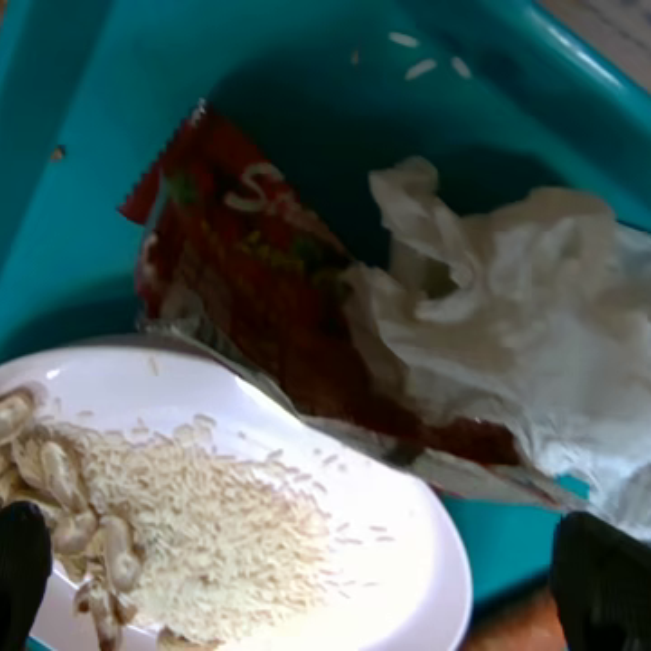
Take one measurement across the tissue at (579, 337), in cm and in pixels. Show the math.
True size: about 5.5 cm
Opposite edges: (519, 447), (637, 232)
Size in the image = sqrt((637 - 519)^2 + (447 - 232)^2) = 245 px
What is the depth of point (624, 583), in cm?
7.5
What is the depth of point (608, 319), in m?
0.104
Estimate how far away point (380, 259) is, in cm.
15.1
